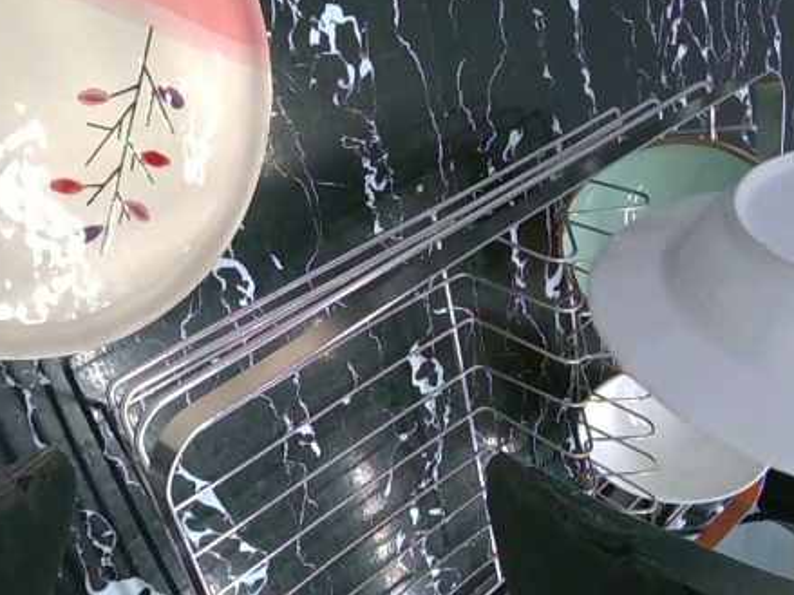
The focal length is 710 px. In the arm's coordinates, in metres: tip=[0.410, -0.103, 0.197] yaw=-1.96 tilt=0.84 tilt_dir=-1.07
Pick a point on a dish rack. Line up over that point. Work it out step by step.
Dish rack: pixel (311, 438)
Going straight down, the gripper lands at: (43, 330)
Gap right in the image: about 0.148 m
Gap up in the image: about -0.079 m
Image right, in the arm's axes = (cos(yaw), sin(yaw)) = (cos(-1.96), sin(-1.96)) = (-0.379, -0.925)
Image up, in the arm's axes = (-sin(yaw), cos(yaw)) = (0.925, -0.379)
Move = gap right * image right + gap up * image up = 0.148 * (-0.379, -0.925) + (-0.079) * (0.925, -0.379) = (-0.129, -0.107) m
Target = tip + move = (0.410, -0.103) + (-0.129, -0.107) = (0.281, -0.210) m
Length of the move = sqrt((-0.129)^2 + (-0.107)^2) = 0.168 m
Lined up already (within 0.02 m)? 0.168 >= 0.02, so no
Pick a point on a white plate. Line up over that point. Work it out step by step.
White plate: pixel (661, 456)
Going straight down, the gripper lands at: (43, 330)
Gap right in the image: about 0.390 m
Gap up in the image: about -0.115 m
Image right, in the arm's axes = (cos(yaw), sin(yaw)) = (cos(-1.96), sin(-1.96)) = (-0.379, -0.925)
Image up, in the arm's axes = (-sin(yaw), cos(yaw)) = (0.925, -0.379)
Move = gap right * image right + gap up * image up = 0.390 * (-0.379, -0.925) + (-0.115) * (0.925, -0.379) = (-0.254, -0.317) m
Target = tip + move = (0.410, -0.103) + (-0.254, -0.317) = (0.156, -0.420) m
Length of the move = sqrt((-0.254)^2 + (-0.317)^2) = 0.406 m
Lined up already (within 0.02 m)? 0.406 >= 0.02, so no
